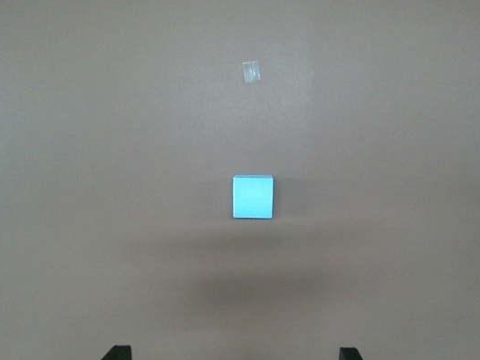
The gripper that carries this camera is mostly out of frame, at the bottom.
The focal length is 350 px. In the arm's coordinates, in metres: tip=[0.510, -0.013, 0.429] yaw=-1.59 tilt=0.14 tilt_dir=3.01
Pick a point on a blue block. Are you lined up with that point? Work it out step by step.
Blue block: pixel (253, 190)
Going straight down, the gripper lands at: (256, 206)
Gap right in the picture ≈ -0.004 m
Gap up in the picture ≈ 0.023 m
Picture right, in the arm's axes = (cos(yaw), sin(yaw)) = (cos(-1.59), sin(-1.59)) = (-0.019, -1.000)
Picture up, in the arm's axes = (-sin(yaw), cos(yaw)) = (1.000, -0.019)
Move = gap right × picture right + gap up × picture up = -0.004 × (-0.019, -1.000) + 0.023 × (1.000, -0.019) = (0.023, 0.004) m
Goal = tip + move = (0.510, -0.013) + (0.023, 0.004) = (0.533, -0.009) m
Length of the move = √(0.023² + 0.004²) = 0.023 m
Lined up (within 0.02 m)? 0.023 ≥ 0.02, so no
